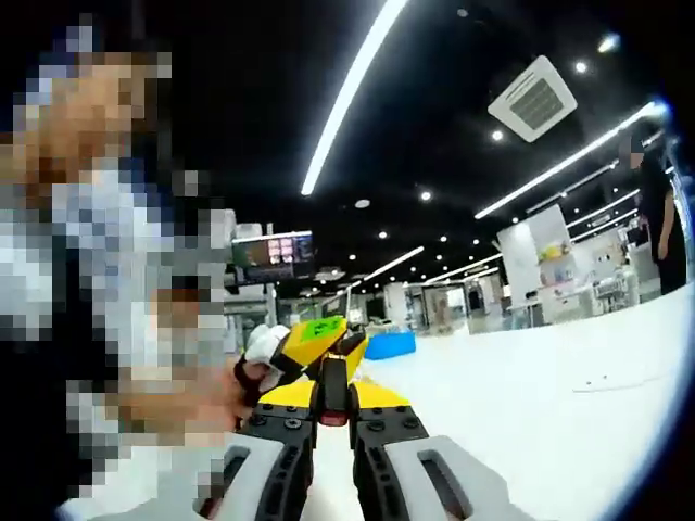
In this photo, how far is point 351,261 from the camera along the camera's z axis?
538.3 cm

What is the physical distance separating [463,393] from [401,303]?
4.88 meters

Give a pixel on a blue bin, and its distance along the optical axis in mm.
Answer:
(389, 345), 859 mm

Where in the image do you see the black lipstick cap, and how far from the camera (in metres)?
(333, 391), 0.101 metres

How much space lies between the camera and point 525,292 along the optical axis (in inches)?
144.45

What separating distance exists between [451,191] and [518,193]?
1398 mm

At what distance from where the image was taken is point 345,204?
3.60 m

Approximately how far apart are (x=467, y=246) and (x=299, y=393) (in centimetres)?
591.8

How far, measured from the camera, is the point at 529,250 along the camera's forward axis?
3.54 m

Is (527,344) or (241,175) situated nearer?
(527,344)

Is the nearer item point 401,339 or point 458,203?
point 401,339

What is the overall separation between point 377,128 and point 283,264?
6.146 ft

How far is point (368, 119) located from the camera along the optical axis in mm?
2082

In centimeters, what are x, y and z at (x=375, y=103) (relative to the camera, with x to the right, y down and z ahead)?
(38.4, -176.5, 187.1)

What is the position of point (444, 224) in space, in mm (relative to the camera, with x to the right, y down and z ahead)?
(2147, -1003, 4189)

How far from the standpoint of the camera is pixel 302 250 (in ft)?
5.53

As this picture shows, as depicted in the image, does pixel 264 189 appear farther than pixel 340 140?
Yes

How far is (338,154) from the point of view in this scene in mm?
2590

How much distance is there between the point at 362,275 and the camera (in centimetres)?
516.7
